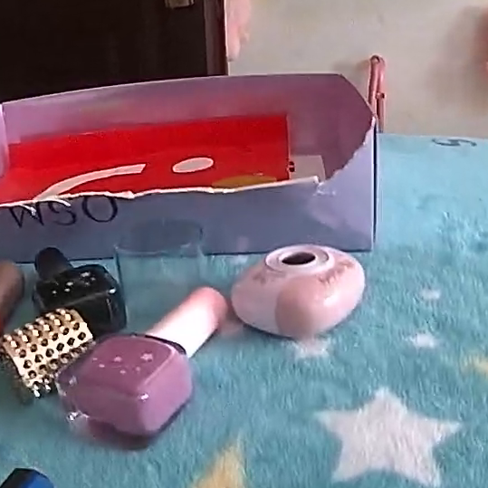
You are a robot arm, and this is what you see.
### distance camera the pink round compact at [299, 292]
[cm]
Roughly 20.0 cm.

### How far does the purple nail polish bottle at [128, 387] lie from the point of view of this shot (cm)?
Roughly 15.7 cm.

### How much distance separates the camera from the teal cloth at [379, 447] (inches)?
Roughly 6.2 in.

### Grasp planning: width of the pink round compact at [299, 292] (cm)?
Roughly 4.5 cm.

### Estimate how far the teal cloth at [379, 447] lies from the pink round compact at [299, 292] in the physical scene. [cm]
Roughly 6.7 cm.

